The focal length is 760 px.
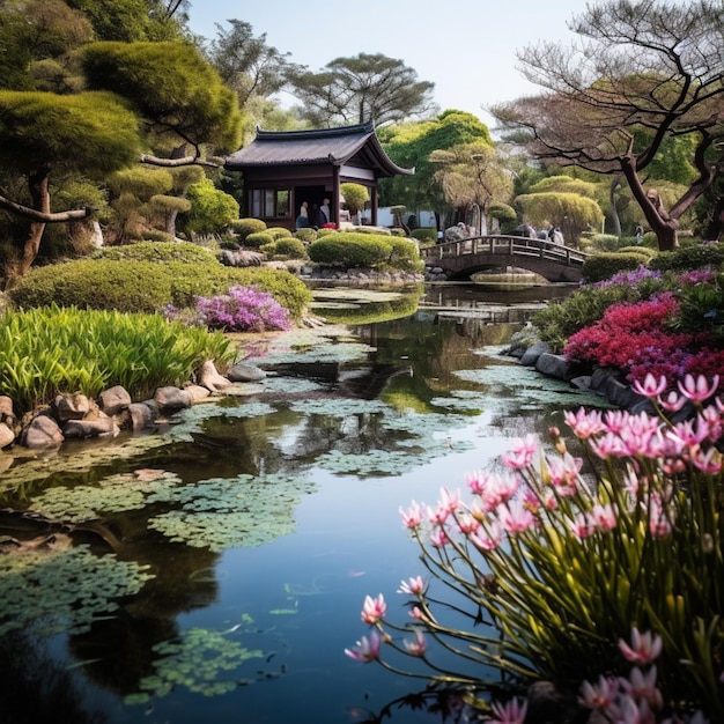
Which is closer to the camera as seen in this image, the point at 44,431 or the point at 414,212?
the point at 44,431

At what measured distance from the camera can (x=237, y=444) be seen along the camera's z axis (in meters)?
5.60

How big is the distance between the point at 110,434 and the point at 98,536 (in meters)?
2.04

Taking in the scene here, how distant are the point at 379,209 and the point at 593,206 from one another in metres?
12.4

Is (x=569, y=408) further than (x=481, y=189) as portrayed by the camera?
No

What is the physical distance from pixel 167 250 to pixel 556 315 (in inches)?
275

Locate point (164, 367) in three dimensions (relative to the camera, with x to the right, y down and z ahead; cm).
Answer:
(-172, 5, 666)

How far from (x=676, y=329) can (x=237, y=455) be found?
428cm

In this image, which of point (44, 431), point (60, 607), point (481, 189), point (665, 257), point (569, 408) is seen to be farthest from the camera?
point (481, 189)

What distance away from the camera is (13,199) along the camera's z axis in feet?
48.4

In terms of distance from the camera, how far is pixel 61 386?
5.86m

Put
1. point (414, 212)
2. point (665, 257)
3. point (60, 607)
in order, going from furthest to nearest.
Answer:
point (414, 212), point (665, 257), point (60, 607)

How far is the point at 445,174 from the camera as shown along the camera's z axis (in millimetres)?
39562

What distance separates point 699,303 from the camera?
6.57m

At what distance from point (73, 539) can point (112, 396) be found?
7.89 ft

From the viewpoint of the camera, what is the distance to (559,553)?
215 cm

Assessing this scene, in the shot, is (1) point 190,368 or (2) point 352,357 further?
(2) point 352,357

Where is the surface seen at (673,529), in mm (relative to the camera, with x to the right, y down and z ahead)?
(806, 432, 1979)

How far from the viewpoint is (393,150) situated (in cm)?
4709

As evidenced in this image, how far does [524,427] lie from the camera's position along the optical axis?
6.18 m

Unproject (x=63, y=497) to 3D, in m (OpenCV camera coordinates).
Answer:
(-1.70, 0.77, 4.34)

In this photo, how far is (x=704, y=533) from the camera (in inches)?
74.4

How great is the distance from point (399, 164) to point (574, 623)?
46.3 m
